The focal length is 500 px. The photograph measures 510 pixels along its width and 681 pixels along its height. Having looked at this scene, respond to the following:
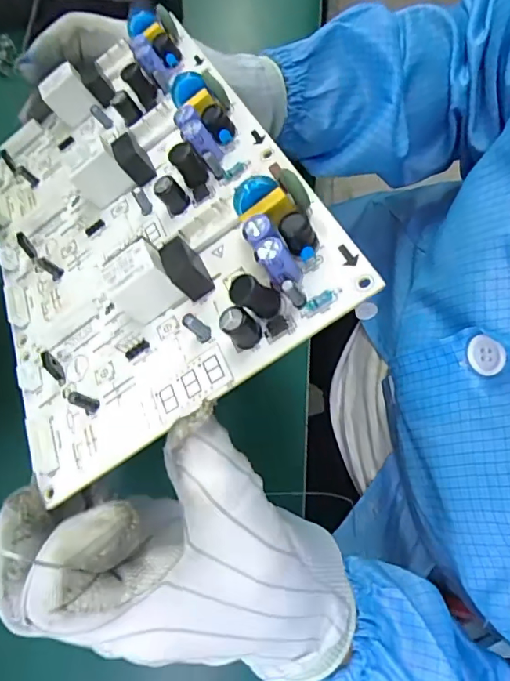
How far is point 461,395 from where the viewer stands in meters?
0.251

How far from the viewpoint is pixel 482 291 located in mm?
251

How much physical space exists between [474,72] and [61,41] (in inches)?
10.62

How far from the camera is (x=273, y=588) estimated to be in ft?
0.576

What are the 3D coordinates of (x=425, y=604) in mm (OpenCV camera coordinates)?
(87, 135, 253)

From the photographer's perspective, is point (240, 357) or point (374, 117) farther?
point (374, 117)

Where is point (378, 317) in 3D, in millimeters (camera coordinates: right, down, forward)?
(111, -20, 448)

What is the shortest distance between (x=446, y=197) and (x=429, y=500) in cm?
32.5

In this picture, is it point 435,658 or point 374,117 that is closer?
point 435,658

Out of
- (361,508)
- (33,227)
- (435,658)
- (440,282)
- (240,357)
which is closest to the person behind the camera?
(240,357)

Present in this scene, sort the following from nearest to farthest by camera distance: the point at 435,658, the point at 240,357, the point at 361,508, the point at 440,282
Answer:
the point at 240,357 → the point at 435,658 → the point at 440,282 → the point at 361,508

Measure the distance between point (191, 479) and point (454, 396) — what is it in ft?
0.501

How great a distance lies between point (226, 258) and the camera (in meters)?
0.188

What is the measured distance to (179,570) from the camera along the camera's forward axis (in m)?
0.170

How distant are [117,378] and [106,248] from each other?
0.066 metres

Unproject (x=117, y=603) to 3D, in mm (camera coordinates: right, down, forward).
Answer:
(-46, 87, 163)

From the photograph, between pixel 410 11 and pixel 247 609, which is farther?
pixel 410 11

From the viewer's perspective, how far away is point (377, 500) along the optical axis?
0.415 meters

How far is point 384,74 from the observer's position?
322mm

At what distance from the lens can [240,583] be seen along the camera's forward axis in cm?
17.2

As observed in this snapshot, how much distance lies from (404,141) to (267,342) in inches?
9.96

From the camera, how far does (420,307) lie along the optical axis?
29.7 centimetres

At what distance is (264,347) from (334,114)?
0.779 feet
